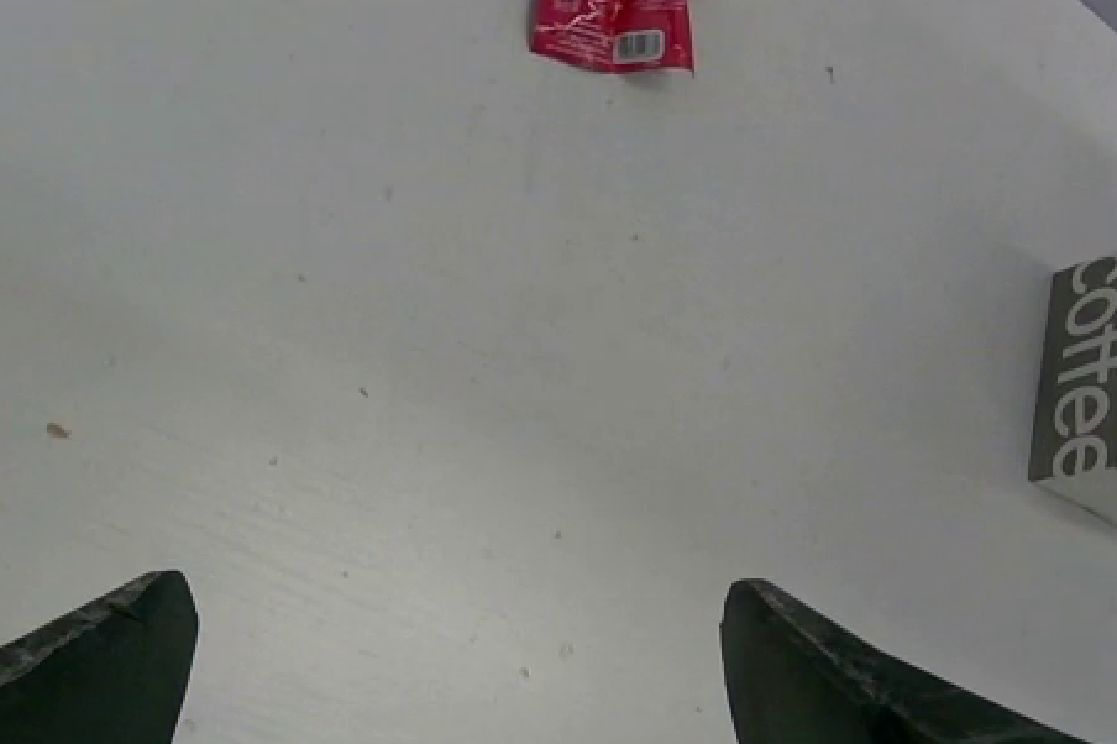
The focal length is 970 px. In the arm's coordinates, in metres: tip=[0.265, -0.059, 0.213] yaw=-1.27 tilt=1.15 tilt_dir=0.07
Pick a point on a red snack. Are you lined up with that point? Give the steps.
Red snack: at (614, 3)
Going straight down, the gripper lands at: (204, 649)
Gap right in the image ≈ 0.150 m
Gap up in the image ≈ 0.279 m
Image right, in the arm's axes = (cos(yaw), sin(yaw)) = (cos(-1.27), sin(-1.27)) = (0.296, -0.955)
Image up, in the arm's axes = (-sin(yaw), cos(yaw)) = (0.955, 0.296)
Move = gap right * image right + gap up * image up = 0.150 * (0.296, -0.955) + 0.279 * (0.955, 0.296) = (0.311, -0.061) m
Goal = tip + move = (0.265, -0.059) + (0.311, -0.061) = (0.576, -0.120) m
Length of the move = sqrt(0.311^2 + (-0.061)^2) = 0.317 m
Lined up (within 0.02 m)? 0.317 >= 0.02, so no
